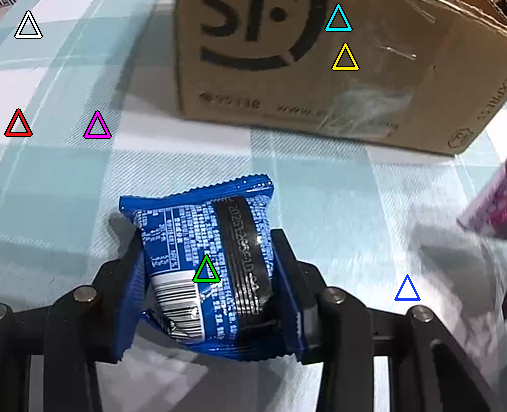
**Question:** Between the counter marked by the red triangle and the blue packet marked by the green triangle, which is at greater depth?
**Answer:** counter

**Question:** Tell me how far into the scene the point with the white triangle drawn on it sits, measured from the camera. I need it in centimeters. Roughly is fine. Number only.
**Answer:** 19

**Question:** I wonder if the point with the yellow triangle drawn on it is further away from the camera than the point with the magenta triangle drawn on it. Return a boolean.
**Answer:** false

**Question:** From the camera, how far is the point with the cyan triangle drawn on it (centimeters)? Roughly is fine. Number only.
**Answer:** 10

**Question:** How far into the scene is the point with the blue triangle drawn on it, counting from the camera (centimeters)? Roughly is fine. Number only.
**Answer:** 14

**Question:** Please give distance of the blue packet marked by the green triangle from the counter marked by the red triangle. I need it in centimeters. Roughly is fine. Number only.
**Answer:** 15

